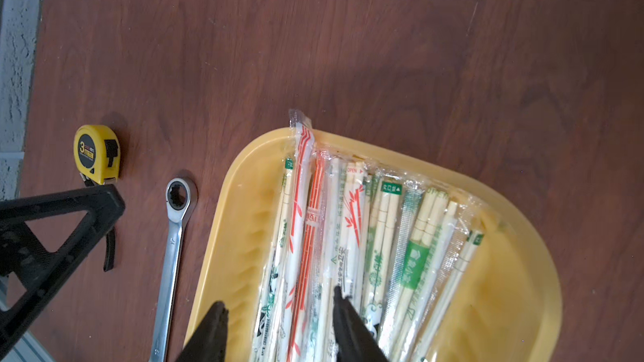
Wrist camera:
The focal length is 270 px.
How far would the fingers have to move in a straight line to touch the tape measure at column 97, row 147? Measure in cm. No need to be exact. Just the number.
28
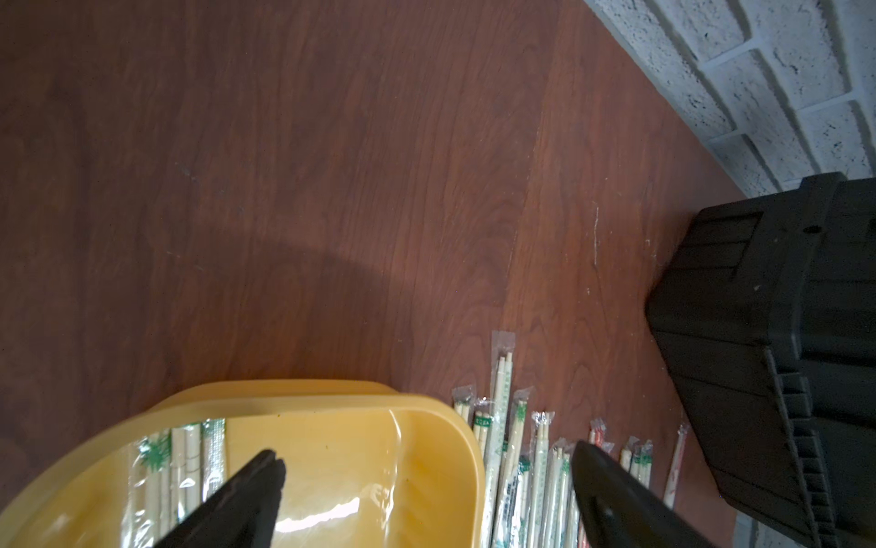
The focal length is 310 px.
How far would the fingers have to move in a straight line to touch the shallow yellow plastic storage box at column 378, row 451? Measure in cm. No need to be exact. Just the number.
11
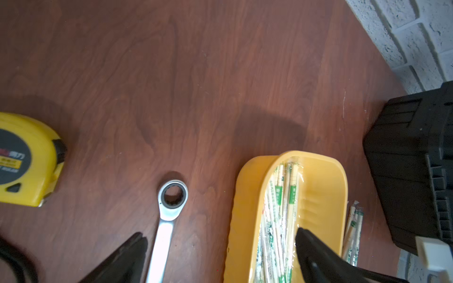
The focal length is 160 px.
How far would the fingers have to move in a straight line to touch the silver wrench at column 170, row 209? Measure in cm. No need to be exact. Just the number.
9
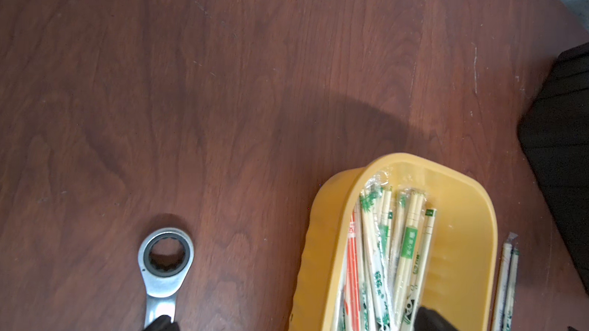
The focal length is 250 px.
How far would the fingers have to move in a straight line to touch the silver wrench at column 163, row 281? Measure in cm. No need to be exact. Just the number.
10
